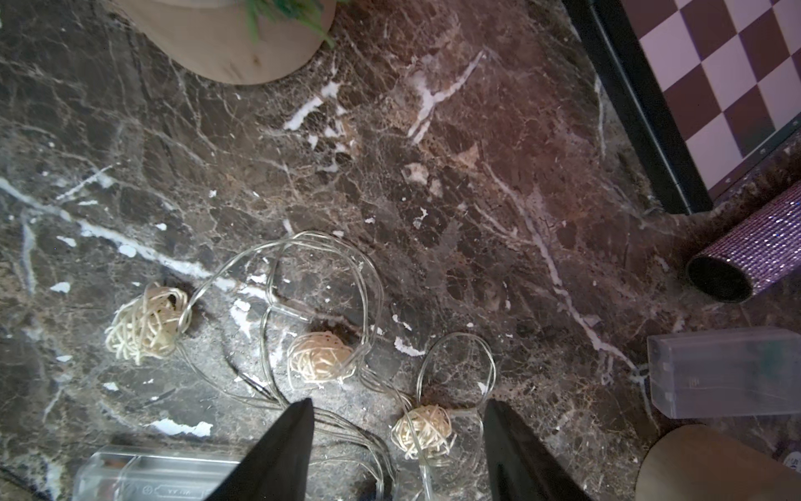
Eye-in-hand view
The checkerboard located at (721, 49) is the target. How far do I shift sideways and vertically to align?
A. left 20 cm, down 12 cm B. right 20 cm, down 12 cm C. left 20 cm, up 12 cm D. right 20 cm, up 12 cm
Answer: D. right 20 cm, up 12 cm
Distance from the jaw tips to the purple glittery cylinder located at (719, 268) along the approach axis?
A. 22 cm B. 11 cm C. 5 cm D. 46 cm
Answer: B. 11 cm
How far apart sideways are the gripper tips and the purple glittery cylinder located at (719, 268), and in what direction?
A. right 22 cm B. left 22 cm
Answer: A. right 22 cm
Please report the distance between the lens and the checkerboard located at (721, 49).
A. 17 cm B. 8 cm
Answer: A. 17 cm
